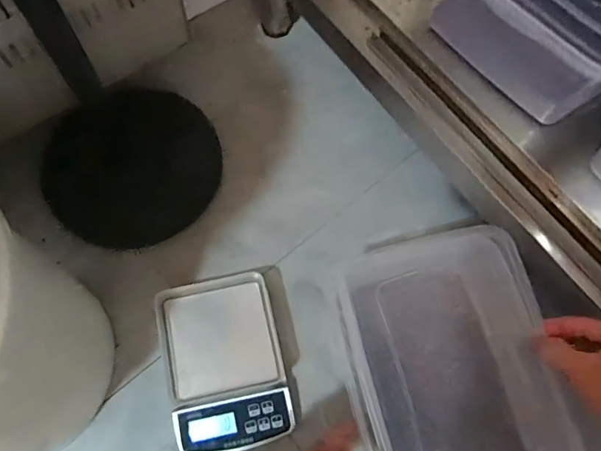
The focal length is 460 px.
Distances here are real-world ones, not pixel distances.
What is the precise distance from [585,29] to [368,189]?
34.1 cm

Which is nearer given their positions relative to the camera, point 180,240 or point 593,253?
point 593,253

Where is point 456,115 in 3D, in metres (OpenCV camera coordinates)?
(0.197, -0.140, 0.605)

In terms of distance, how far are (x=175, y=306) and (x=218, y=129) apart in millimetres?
340

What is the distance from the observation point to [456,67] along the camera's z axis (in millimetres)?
629

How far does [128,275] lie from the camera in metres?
0.699

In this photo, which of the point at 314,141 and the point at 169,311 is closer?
the point at 169,311

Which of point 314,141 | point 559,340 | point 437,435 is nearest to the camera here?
point 559,340

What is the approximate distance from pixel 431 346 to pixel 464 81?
346mm

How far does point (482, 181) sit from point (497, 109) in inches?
3.96

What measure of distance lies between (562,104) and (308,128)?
1.237ft

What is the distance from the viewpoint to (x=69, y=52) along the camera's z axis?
0.508 metres

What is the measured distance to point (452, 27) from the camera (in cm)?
62.1

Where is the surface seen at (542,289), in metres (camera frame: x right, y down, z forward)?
(0.282, 0.076, 0.555)

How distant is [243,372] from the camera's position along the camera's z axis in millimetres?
612

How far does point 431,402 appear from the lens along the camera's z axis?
21.36 inches

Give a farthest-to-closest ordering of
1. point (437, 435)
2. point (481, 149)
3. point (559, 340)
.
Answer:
point (481, 149) > point (437, 435) > point (559, 340)

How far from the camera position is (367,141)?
78.9cm

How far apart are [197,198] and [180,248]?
0.087 m

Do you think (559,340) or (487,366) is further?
(487,366)

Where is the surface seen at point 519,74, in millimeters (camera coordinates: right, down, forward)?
(270, -187, 596)

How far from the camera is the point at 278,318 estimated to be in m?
0.694

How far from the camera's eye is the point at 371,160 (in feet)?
2.540
